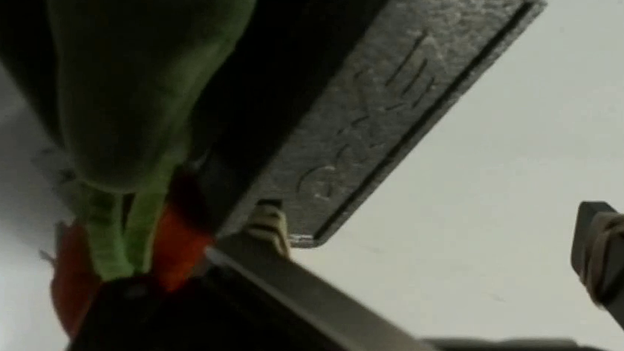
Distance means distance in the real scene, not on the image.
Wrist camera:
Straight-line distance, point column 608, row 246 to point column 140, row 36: 5 inches.
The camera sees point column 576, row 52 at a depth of 7 inches.
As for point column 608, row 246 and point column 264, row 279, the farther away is point column 608, row 246.
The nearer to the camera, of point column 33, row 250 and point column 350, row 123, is point column 350, row 123.
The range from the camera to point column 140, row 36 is 6 inches.
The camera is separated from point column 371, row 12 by 5 inches.
